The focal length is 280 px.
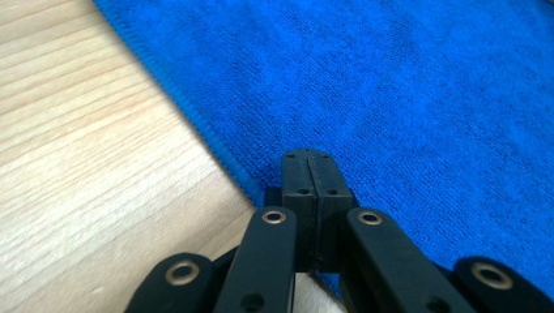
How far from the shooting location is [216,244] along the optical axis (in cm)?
12.4

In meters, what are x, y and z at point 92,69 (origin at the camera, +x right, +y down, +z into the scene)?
(-0.094, -0.044, 0.142)

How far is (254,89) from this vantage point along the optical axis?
0.15 metres

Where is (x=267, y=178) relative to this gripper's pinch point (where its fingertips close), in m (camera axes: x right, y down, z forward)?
(-0.014, 0.002, 0.016)

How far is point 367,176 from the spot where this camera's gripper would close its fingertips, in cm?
5.3

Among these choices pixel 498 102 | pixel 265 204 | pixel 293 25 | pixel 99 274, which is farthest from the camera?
pixel 498 102

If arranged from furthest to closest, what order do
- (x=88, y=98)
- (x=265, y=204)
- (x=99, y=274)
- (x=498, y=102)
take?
(x=498, y=102)
(x=88, y=98)
(x=99, y=274)
(x=265, y=204)

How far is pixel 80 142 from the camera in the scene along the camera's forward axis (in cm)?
12.7

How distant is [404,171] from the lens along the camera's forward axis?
0.523 ft

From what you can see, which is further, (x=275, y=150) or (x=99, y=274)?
(x=275, y=150)

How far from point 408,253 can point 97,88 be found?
151 millimetres

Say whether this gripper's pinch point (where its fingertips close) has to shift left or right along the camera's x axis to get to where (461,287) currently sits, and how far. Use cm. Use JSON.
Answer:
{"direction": "right", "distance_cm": 2.8}

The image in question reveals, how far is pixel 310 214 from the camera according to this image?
80 millimetres

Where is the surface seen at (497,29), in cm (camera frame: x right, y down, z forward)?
(17.4, -10.1, 22.3)

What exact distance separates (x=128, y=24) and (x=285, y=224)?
145mm

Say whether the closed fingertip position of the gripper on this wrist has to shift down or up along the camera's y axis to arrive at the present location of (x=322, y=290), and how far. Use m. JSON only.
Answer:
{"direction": "down", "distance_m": 0.054}

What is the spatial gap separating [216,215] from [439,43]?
19.3 centimetres

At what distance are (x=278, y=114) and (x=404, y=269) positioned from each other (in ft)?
0.35

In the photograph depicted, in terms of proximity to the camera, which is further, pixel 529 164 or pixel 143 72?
pixel 529 164

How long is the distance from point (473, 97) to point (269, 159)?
0.15 metres

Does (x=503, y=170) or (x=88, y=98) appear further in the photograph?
(x=503, y=170)

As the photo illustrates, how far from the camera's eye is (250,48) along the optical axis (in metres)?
0.16

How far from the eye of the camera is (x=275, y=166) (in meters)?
0.14

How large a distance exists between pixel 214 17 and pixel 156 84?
0.176 ft

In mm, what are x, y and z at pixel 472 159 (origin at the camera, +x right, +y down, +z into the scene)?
(118, 2, 171)

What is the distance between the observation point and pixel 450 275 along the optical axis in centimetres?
6.0

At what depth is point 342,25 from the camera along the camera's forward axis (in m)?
0.18
